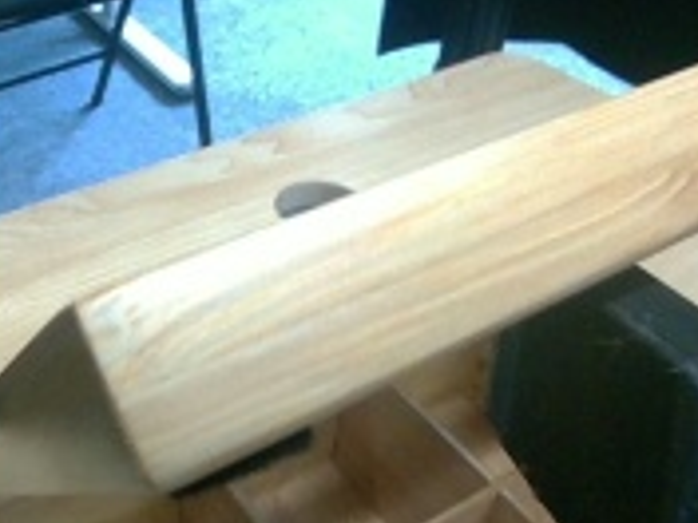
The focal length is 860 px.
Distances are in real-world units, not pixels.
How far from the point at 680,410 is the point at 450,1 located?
150.9 cm

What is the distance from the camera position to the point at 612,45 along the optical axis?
1.564m

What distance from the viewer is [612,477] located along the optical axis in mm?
87

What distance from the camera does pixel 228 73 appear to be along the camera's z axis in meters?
1.781

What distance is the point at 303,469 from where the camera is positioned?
34.0 cm

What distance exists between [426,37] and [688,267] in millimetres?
1138

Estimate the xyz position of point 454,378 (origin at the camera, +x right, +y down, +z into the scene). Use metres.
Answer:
(0.040, 0.048, 0.369)

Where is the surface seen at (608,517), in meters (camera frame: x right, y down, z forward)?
(0.023, 0.024, 0.087)

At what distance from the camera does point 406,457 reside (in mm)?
303

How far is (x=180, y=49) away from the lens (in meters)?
1.810

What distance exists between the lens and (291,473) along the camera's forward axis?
1.105 feet

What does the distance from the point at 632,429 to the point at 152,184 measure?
433 mm

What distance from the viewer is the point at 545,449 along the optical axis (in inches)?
3.83

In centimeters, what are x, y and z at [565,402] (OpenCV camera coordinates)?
(2.1, 1.4, 9.3)

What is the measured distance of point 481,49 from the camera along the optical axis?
61.86 inches
